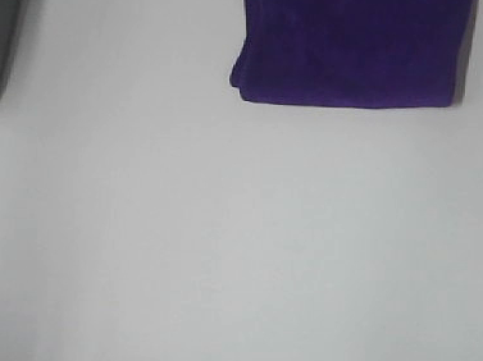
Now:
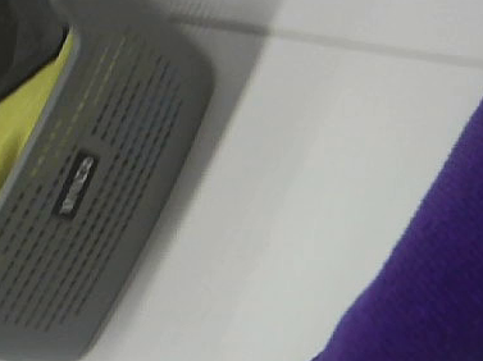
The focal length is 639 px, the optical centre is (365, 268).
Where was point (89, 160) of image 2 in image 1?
out of view
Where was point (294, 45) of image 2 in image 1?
out of view
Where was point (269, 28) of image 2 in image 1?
out of view
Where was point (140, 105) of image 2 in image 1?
out of view
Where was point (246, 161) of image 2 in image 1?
out of view
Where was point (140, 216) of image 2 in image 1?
out of view
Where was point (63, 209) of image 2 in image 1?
out of view
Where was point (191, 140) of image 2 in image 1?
out of view
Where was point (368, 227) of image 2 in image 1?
out of view
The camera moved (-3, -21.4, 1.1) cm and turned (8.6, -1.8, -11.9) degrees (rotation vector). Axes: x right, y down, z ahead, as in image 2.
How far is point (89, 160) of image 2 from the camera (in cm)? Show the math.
In image 1: out of view, so can't triangulate
Estimated depth ~ 53.5 cm
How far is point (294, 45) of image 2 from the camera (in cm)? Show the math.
In image 1: out of view, so can't triangulate
Estimated depth ~ 60.8 cm
